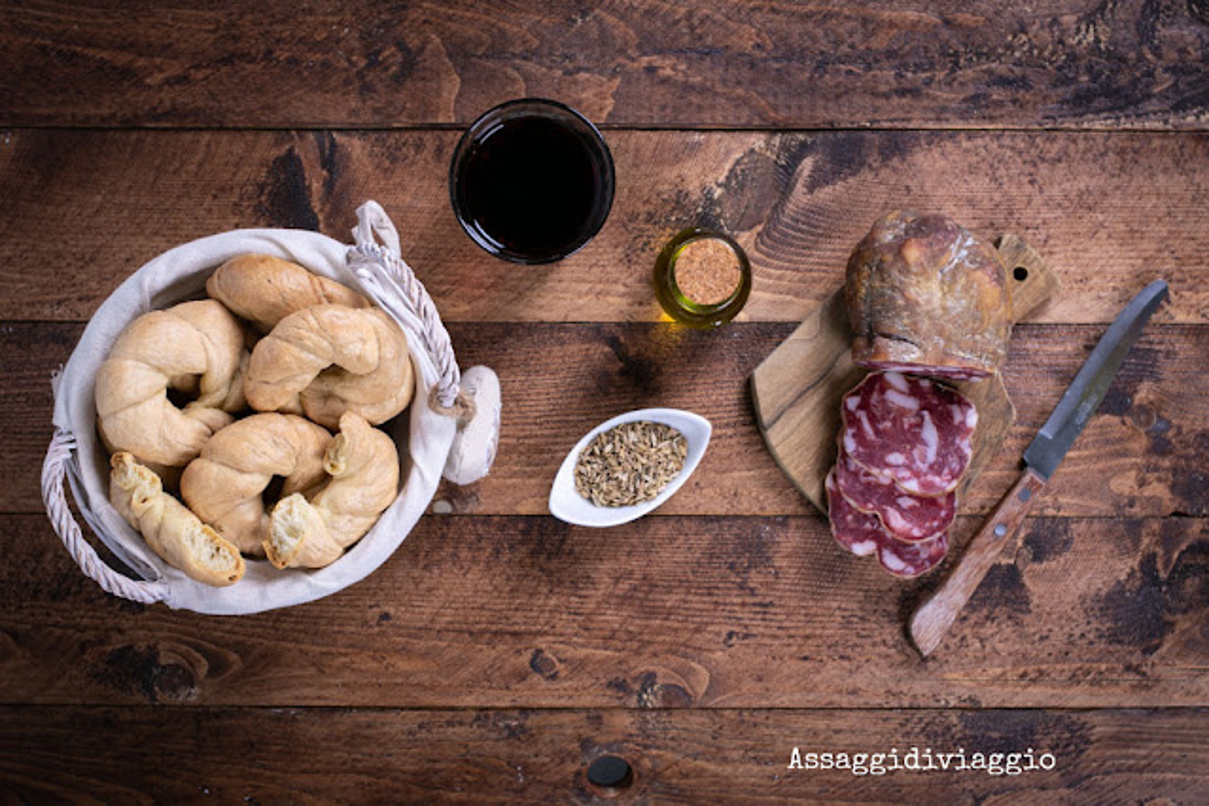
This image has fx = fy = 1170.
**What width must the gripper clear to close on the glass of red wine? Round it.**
8cm.

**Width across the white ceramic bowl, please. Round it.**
5cm.

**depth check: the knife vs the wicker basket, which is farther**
The knife.

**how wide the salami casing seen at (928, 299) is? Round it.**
9cm.

